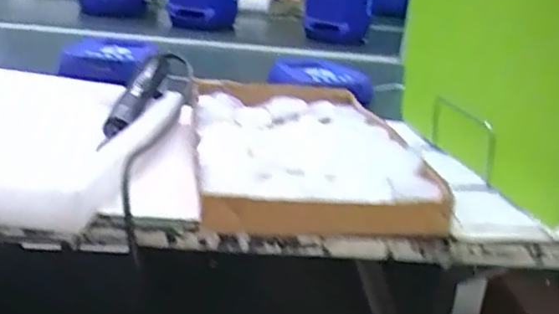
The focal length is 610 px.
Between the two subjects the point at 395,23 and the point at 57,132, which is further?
the point at 395,23

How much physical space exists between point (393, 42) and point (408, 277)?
3.347ft

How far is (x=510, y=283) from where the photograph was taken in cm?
117.0

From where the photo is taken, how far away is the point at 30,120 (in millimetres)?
874

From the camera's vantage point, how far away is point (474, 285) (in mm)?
1017

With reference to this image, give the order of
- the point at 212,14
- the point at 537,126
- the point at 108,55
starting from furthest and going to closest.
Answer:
the point at 212,14 → the point at 108,55 → the point at 537,126

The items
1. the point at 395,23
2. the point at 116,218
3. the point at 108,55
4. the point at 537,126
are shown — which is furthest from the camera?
the point at 395,23

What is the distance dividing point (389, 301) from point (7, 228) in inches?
31.32

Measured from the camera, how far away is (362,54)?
1410 millimetres

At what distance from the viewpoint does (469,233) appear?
1.987 ft

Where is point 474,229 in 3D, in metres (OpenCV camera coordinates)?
(0.197, 0.072, 0.607)

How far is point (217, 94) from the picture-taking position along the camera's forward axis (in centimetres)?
91.5

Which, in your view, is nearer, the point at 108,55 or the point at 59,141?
the point at 59,141

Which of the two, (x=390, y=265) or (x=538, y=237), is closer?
(x=538, y=237)

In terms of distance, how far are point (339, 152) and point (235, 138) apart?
155 millimetres

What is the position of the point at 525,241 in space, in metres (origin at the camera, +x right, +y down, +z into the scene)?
(0.249, 0.085, 0.607)

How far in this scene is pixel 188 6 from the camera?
1569mm

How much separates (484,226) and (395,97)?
0.581 metres

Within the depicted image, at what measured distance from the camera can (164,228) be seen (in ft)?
1.873

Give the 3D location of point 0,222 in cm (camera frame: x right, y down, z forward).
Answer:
(-24.3, 5.7, 54.8)

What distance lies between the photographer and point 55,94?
0.861 metres

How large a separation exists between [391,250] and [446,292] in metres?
0.549

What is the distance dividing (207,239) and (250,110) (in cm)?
35.2
